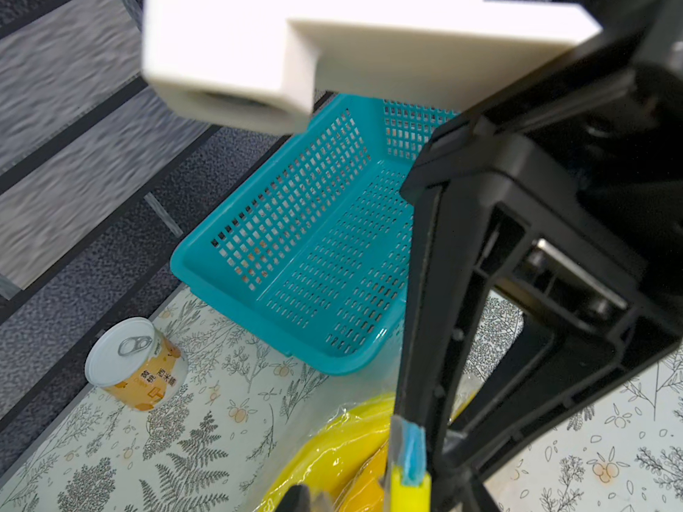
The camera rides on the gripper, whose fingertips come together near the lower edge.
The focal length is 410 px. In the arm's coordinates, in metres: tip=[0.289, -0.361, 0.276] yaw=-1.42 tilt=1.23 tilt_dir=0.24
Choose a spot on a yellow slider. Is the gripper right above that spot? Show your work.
Yellow slider: at (407, 509)
Where the gripper would land: (382, 505)
Offset right in the picture ≈ 0.006 m
Offset up in the picture ≈ -0.001 m
Picture right, in the arm's axes = (cos(yaw), sin(yaw)) = (cos(-1.42), sin(-1.42)) = (0.150, -0.989)
Picture up, in the arm's axes = (-sin(yaw), cos(yaw)) = (0.989, 0.150)
Move = offset right × picture right + offset up × picture up = 0.006 × (0.150, -0.989) + (-0.001) × (0.989, 0.150) = (0.000, -0.006) m
New position = tip + move = (0.289, -0.361) + (0.000, -0.006) = (0.289, -0.367) m
Length of the move = √(0.000² + (-0.006)²) = 0.006 m
Lined up (within 0.02 m)? 0.006 < 0.02, so yes
